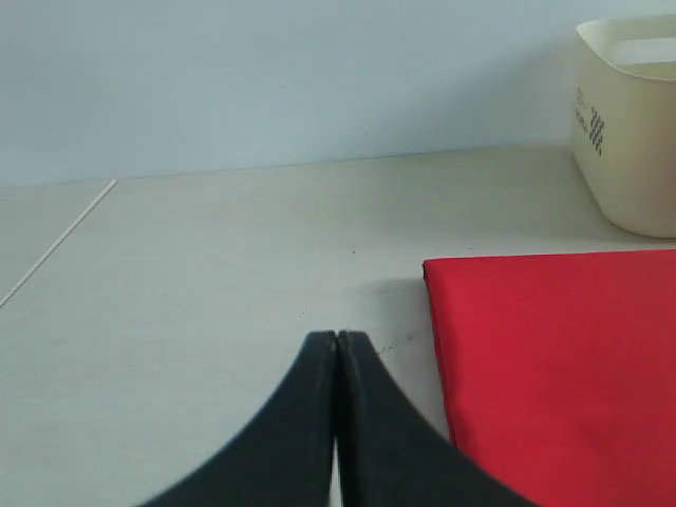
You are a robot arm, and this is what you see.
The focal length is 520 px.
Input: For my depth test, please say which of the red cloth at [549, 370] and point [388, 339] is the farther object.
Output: Point [388, 339] is the farther one.
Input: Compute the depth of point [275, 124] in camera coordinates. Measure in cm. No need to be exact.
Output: Depth: 68 cm.
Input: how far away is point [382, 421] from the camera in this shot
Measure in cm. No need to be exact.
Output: About 8 cm.
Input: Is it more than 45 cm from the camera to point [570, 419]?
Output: No
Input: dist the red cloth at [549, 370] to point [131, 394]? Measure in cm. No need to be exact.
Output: Estimated: 30 cm.
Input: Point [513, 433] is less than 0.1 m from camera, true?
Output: No
